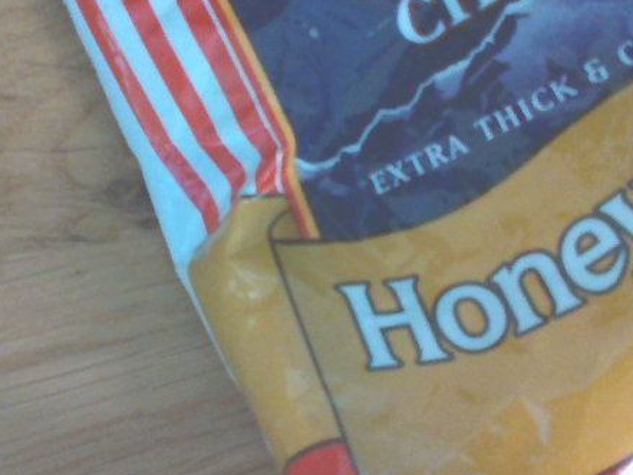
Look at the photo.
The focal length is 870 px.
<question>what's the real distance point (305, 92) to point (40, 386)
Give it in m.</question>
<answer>0.065 m.</answer>
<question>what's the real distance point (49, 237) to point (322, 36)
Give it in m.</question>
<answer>0.056 m.</answer>
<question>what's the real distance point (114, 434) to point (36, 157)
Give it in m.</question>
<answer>0.049 m.</answer>
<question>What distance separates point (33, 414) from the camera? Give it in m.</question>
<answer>0.142 m.</answer>
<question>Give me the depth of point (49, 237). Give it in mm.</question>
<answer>143 mm.</answer>
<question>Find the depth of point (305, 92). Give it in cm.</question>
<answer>12.8 cm.</answer>
